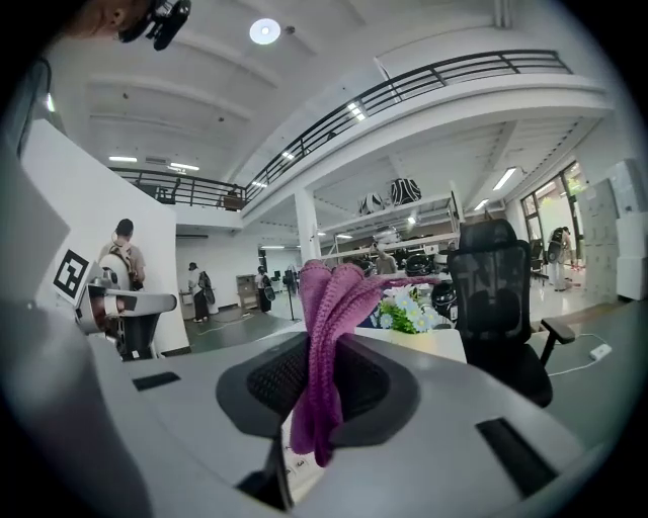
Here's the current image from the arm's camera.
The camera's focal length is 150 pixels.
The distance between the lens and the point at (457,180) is 260.9 centimetres.
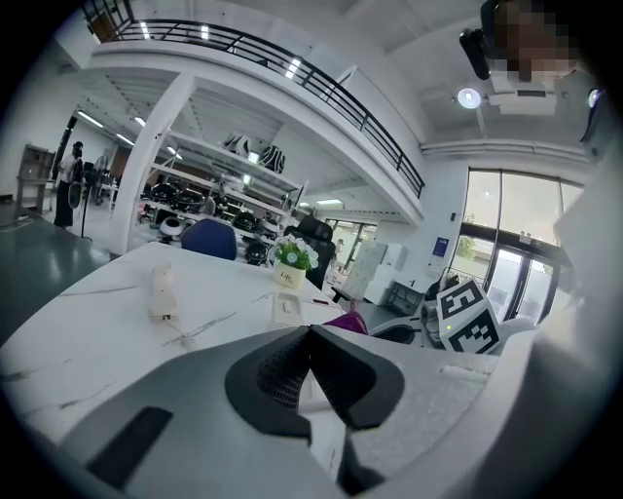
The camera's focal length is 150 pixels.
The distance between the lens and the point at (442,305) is 14.9 centimetres.
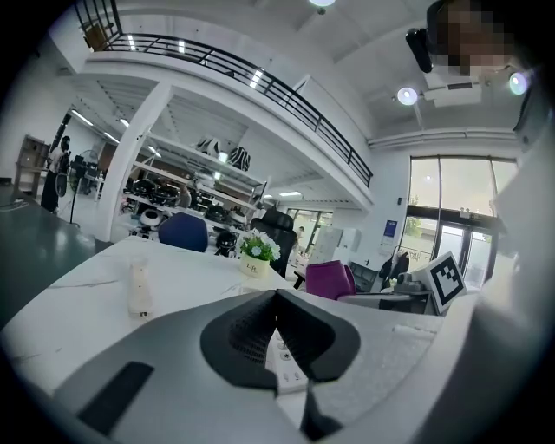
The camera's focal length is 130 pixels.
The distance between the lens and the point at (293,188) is 448.1 centimetres.
